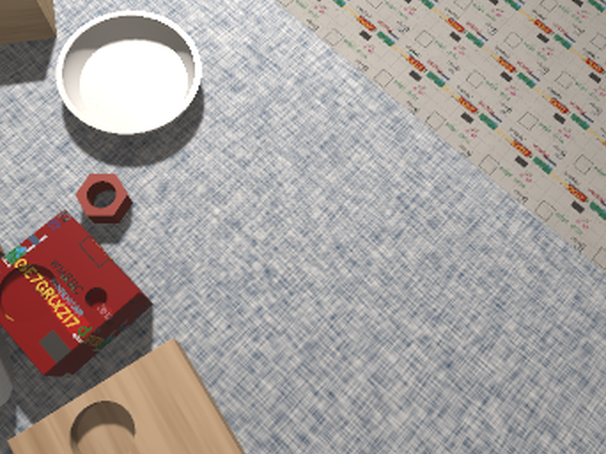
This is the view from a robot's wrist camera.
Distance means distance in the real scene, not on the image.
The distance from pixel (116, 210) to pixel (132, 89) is 11 centimeters.
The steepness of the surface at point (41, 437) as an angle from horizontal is 0°.
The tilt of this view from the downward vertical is 20°.
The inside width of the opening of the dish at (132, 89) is 10 centimeters.
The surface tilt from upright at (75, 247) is 90°.
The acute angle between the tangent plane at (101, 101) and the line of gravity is 90°.
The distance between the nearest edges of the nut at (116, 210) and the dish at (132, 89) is 3 centimeters.
